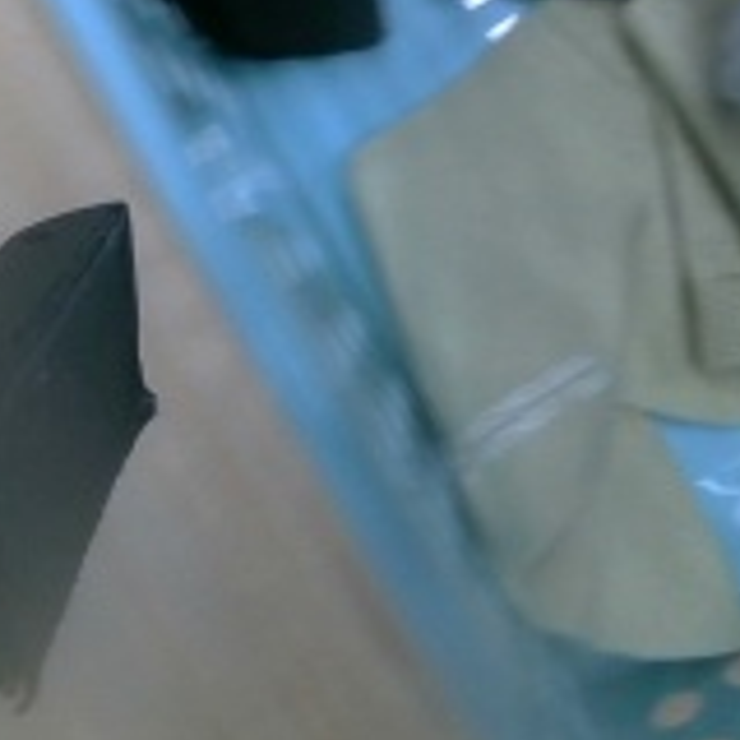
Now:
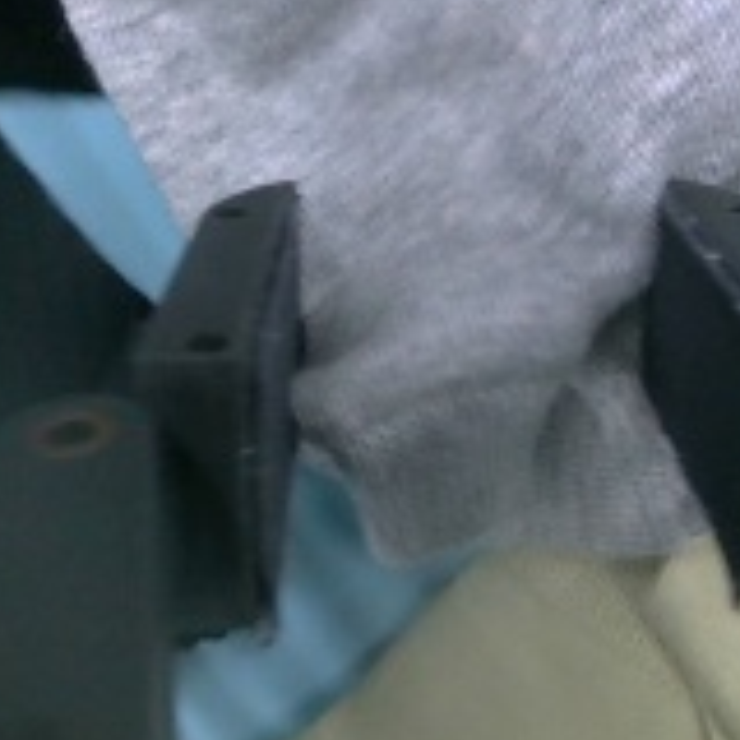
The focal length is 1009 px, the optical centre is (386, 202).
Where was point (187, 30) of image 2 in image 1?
out of view
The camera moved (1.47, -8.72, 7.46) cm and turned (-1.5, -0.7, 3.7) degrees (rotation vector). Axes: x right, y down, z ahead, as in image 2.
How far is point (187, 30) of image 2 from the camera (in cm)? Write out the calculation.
Match in image 1: out of view, so can't triangulate
Depth ≈ 11.1 cm
